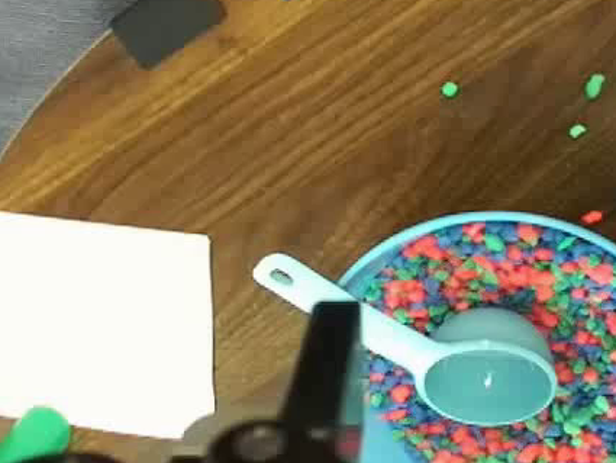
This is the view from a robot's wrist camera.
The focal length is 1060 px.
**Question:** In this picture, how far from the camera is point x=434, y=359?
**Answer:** 0.450 meters

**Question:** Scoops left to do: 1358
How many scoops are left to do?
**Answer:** There are 1358 scoops left to do.

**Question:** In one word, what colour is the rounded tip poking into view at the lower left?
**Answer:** Green

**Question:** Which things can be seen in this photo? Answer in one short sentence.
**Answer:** A light-blue scoop, a bowl of colourful pebble-like bits, a white square, a dark flat piece and part of a black device are on or above a wooden surface.

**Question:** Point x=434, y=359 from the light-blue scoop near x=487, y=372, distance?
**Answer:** 0.025 meters

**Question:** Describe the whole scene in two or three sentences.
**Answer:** A wooden surface with a curved edge holds a light-blue bowl full of small red, blue and green bits, with a scoop resting on top. A plain white square lies to the left, and a few loose bits are scattered above the bowl. Blurry black parts and a green tip show at the bottom, close to the camera.

